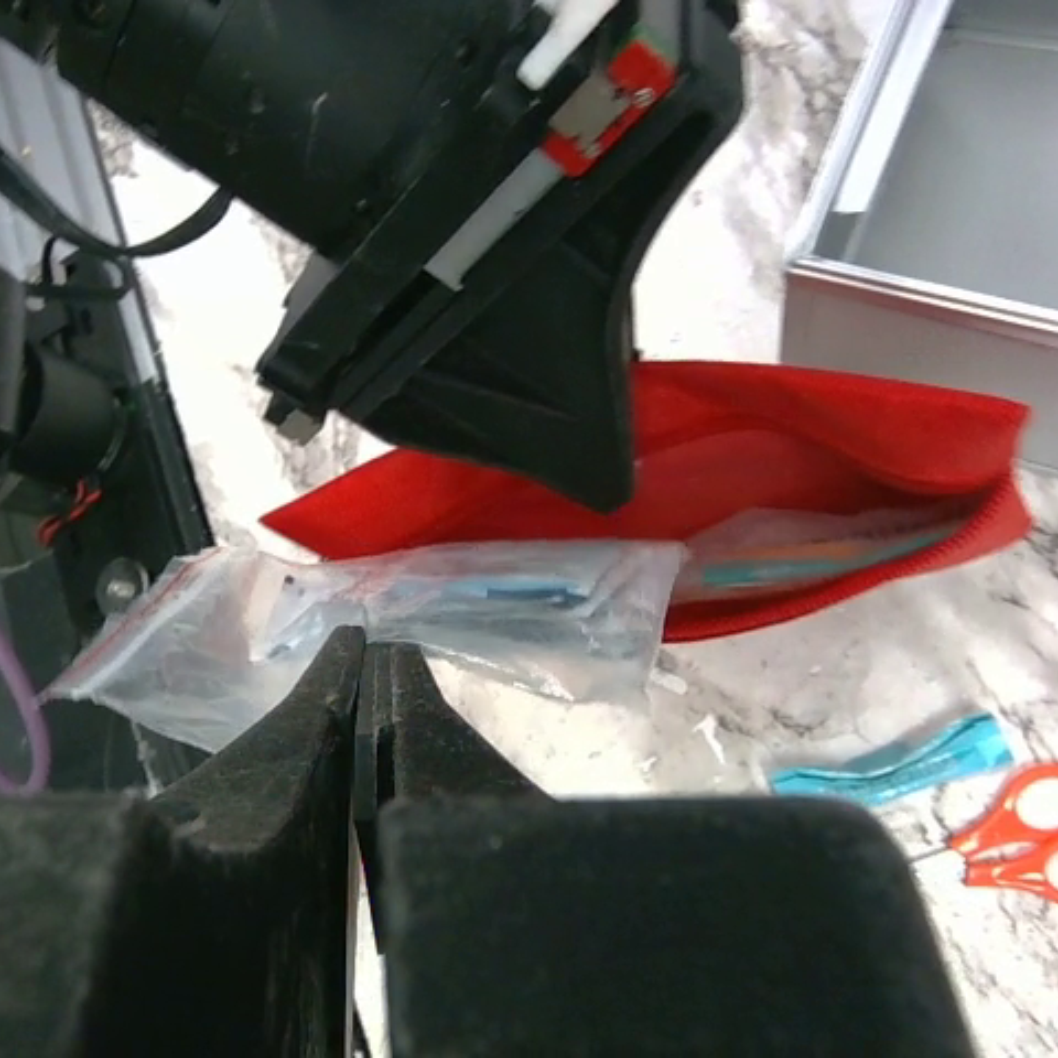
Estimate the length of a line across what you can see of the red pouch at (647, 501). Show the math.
Actual size ~ 17.0 cm
Edge pixels: (296, 501), (1021, 501)
Size in pixels = 1021 - 296 = 725 px
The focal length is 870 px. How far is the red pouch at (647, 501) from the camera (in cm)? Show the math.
Distance = focal length * actual size / size in pixels = 870 * 17.0 / 725 = 20.4 cm
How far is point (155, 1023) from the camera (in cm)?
3.3
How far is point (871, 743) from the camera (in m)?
0.302
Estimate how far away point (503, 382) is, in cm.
18.8
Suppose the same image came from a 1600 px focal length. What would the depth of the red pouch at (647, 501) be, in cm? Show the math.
Distance = focal length * actual size / size in pixels = 1600 * 17.0 / 725 = 37.5 cm
